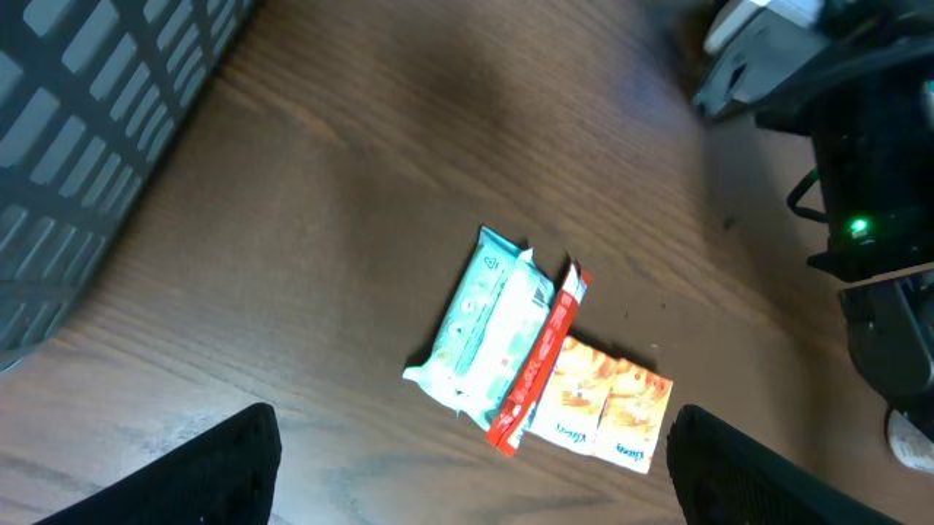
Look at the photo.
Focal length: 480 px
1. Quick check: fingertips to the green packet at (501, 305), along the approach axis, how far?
Looks like 22.0 centimeters.
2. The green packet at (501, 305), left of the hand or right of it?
Confirmed: right.
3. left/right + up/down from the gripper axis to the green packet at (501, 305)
Go 2.2 centimeters to the right and 10.4 centimeters down.
